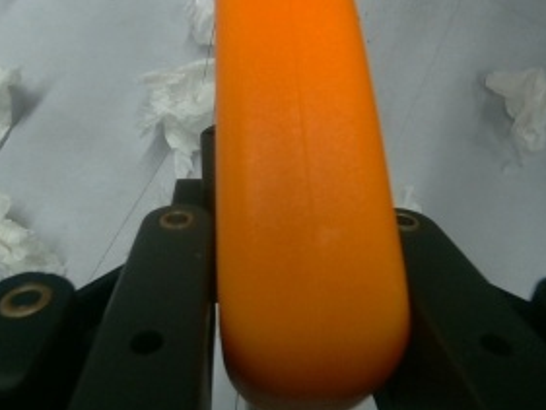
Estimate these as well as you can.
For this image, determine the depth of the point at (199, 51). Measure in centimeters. 20.0 cm
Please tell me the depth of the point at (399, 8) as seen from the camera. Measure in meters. 0.225 m
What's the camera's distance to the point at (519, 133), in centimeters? 21.7 cm
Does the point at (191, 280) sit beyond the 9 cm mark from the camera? no
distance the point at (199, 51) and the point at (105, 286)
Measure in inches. 5.9 in
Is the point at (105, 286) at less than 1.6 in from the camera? no
